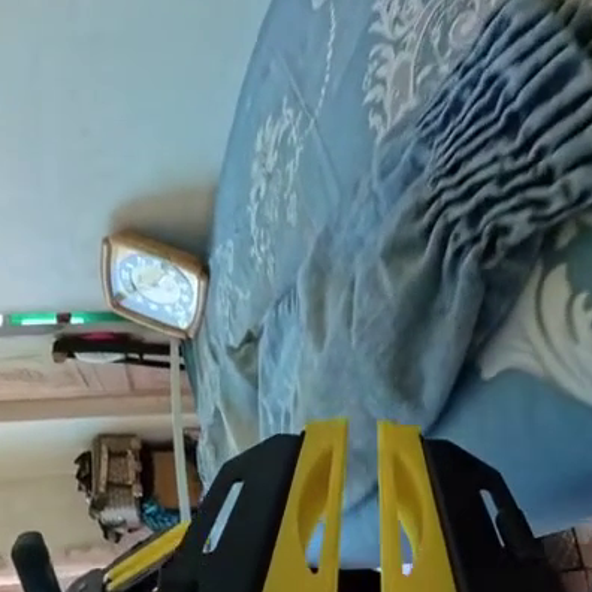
> In three-dimensional space, how far apart are the point at column 196, row 74 and the point at column 525, row 160? Use a full sentence.
The point at column 525, row 160 lies at a distance from the point at column 196, row 74 of about 105.8 centimetres.
> Which is nearer to us in this shot, the point at column 570, row 283 or the point at column 133, row 156? Use a full sentence.
The nearer to the camera, of the point at column 570, row 283 and the point at column 133, row 156, is the point at column 570, row 283.
> Is the point at column 257, row 127 nearer the camera than the point at column 411, row 287 is?
no
> Identify whichever of the point at column 525, row 160 and the point at column 196, row 74 lies farther from the camera. Use a full sentence.
Of the two, the point at column 525, row 160 and the point at column 196, row 74, the farther is the point at column 196, row 74.
> What's the distance to the point at column 20, row 491 from the camera position? Use a full sentence.
From where the picture was taken, the point at column 20, row 491 is about 297.6 centimetres away.
